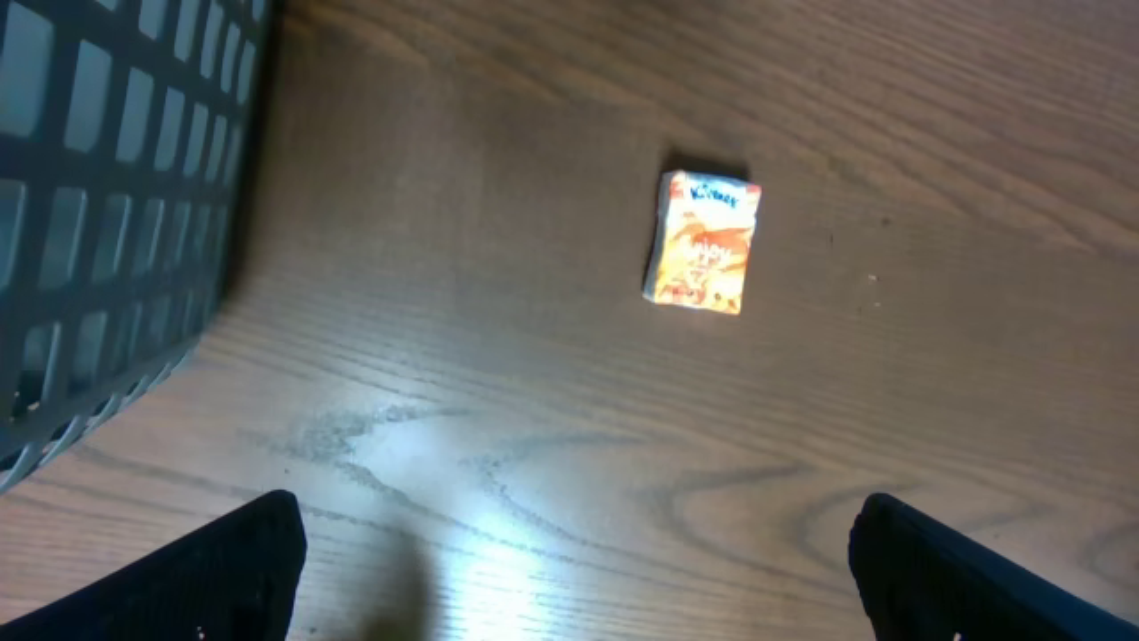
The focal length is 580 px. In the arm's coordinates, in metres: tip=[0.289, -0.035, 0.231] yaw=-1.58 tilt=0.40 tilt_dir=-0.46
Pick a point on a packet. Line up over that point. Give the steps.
Packet: at (709, 203)
Spot straight below the gripper: (496, 339)
Offset right in the picture ≈ 0.111 m
Offset up in the picture ≈ 0.075 m
Picture right, in the arm's axes = (cos(yaw), sin(yaw)) = (cos(-1.58), sin(-1.58)) = (-0.009, -1.000)
Picture up, in the arm's axes = (-sin(yaw), cos(yaw)) = (1.000, -0.009)
Move = offset right * picture right + offset up * picture up = 0.111 * (-0.009, -1.000) + 0.075 * (1.000, -0.009) = (0.074, -0.112) m
New position = tip + move = (0.289, -0.035) + (0.074, -0.112) = (0.363, -0.147) m
Distance to move = sqrt(0.074^2 + (-0.112)^2) = 0.134 m
Lined up already (within 0.02 m)? 0.134 >= 0.02, so no
